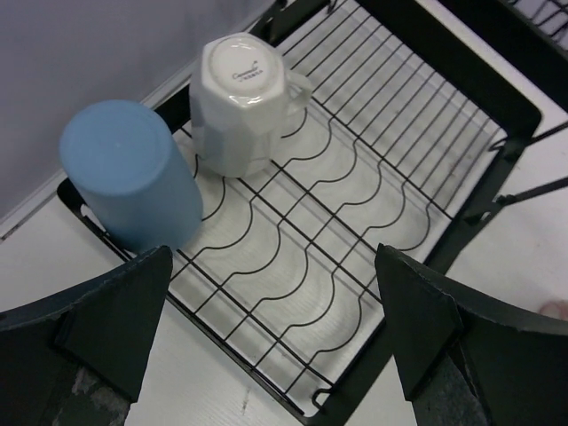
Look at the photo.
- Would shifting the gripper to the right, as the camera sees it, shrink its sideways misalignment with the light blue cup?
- No.
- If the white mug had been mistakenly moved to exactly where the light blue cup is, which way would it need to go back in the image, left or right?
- Right.
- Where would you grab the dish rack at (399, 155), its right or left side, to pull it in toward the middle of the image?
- Left.
